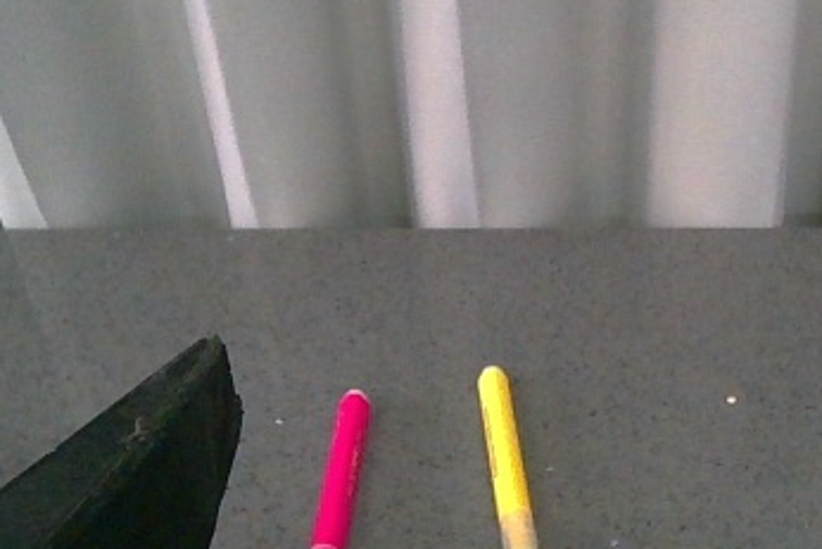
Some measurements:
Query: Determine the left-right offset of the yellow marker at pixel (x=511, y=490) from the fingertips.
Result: 0.7 in left.
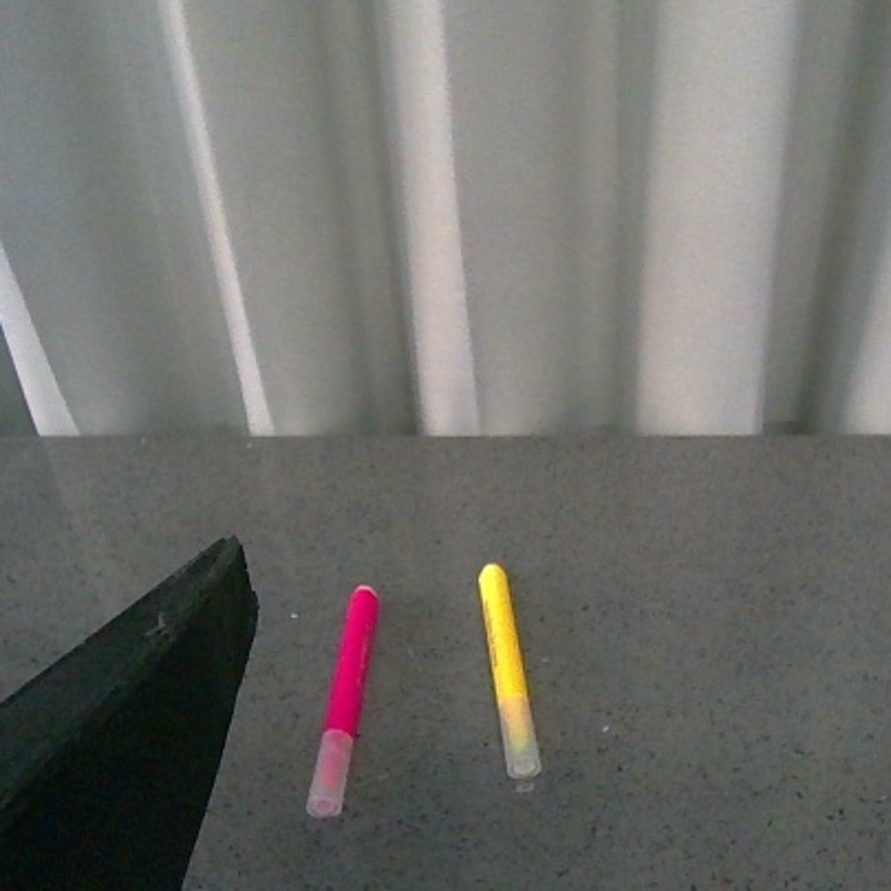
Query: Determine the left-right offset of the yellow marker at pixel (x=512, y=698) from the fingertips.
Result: 0.6 in left.
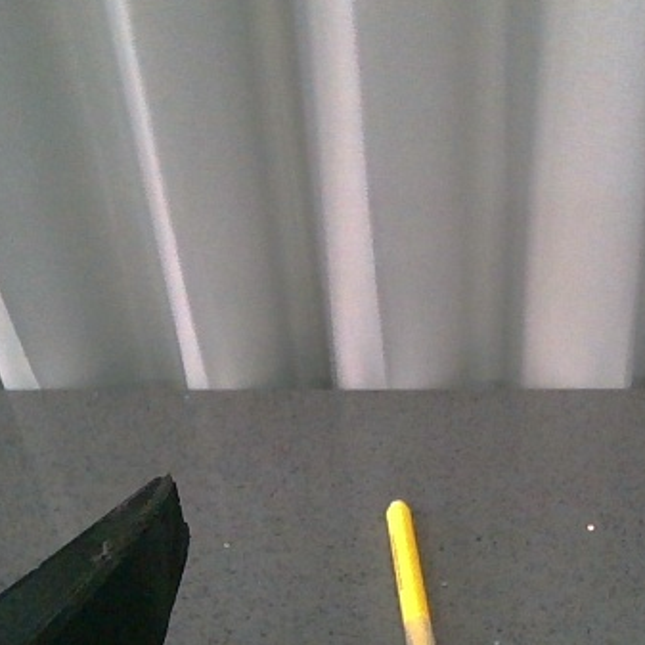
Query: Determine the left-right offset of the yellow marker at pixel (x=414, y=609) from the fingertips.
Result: 0.5 in left.
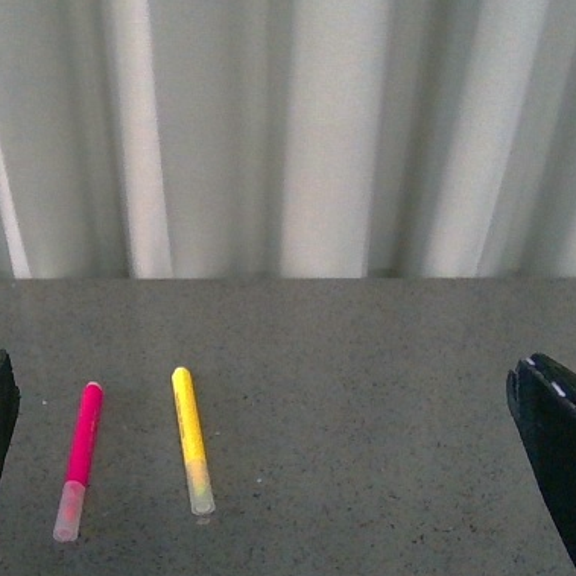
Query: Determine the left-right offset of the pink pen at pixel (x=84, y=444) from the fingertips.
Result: 3.8 in left.
